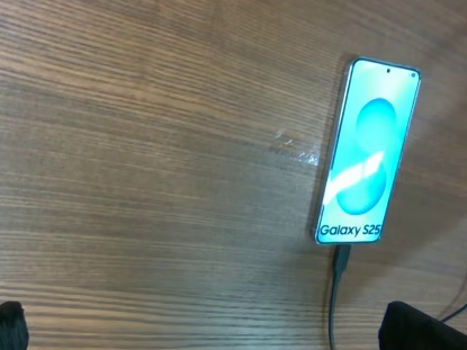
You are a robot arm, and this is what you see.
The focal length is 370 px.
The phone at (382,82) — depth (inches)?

11 in

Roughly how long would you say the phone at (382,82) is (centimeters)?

14 cm

